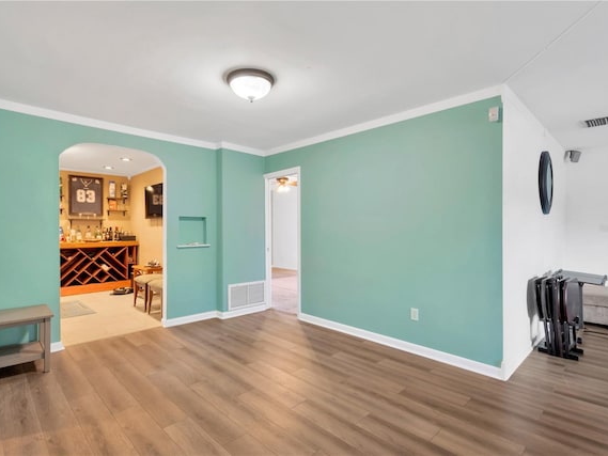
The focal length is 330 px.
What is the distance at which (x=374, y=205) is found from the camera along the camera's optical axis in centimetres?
379

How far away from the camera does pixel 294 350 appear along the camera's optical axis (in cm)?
347

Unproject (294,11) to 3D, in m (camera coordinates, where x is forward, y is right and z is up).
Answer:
(1.85, -0.05, 1.20)

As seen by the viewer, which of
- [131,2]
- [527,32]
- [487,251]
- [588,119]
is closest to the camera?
[131,2]

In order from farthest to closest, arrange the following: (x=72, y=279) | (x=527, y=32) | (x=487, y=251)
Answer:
(x=72, y=279)
(x=487, y=251)
(x=527, y=32)

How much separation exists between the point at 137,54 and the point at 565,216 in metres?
5.93

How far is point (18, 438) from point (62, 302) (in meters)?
4.24

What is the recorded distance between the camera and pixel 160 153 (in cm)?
422

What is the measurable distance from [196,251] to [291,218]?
5.94m

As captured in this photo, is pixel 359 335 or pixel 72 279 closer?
pixel 359 335

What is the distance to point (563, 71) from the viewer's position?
2580 mm

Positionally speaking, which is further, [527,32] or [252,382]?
[252,382]

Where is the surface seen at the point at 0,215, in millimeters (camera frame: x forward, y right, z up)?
(3085, -2859, 120)

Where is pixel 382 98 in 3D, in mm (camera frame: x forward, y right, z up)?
(3134, 723, 1202)

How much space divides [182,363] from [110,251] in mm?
4614

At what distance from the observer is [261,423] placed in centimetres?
218

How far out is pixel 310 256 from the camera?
179 inches

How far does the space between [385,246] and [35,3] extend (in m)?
3.32

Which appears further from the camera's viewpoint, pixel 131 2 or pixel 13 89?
pixel 13 89

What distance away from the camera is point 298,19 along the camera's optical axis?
1.93m

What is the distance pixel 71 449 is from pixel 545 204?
15.4 ft

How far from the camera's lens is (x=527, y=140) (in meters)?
3.35

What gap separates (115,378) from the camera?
110 inches
